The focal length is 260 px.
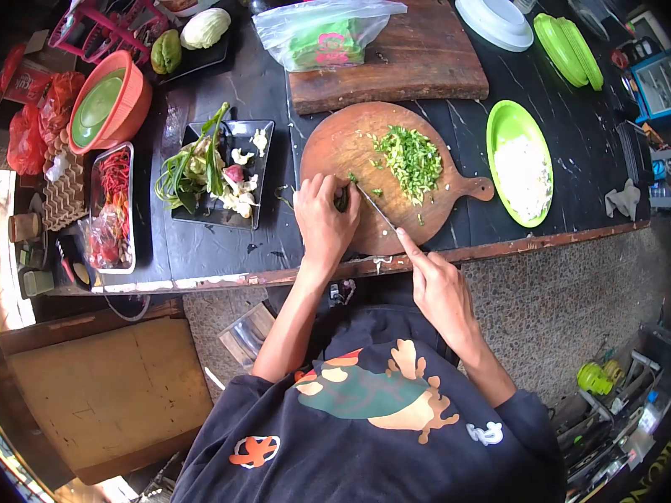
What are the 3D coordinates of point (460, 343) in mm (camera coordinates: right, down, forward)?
(177, 130, 317)

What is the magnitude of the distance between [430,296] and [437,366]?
0.340 feet

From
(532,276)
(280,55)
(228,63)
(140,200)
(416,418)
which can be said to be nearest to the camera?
(416,418)

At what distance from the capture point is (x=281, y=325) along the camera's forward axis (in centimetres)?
38.0

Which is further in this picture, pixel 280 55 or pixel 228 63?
pixel 228 63

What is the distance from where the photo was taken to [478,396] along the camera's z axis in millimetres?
251

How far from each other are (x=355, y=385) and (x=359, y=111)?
42.4 centimetres

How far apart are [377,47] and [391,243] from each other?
365 mm

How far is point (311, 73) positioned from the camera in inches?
14.65

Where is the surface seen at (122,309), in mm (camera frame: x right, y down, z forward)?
(-1034, 286, 910)

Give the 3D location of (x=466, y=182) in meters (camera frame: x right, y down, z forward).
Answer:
(0.228, -0.119, 0.393)

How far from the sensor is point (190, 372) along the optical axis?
1.33 meters

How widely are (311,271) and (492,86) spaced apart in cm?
52.9

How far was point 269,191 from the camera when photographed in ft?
1.41

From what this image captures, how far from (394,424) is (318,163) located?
1.279 ft

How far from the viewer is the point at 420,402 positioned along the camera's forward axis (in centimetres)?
25.6

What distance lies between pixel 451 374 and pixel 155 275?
59.5cm

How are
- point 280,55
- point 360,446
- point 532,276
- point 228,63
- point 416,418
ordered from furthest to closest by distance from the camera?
point 532,276 > point 228,63 > point 280,55 > point 416,418 > point 360,446

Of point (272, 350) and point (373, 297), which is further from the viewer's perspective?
point (373, 297)

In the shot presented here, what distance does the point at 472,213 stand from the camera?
16.33 inches

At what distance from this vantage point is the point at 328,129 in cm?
40.1

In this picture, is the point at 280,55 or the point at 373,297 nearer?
the point at 280,55

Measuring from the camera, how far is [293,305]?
1.248 feet
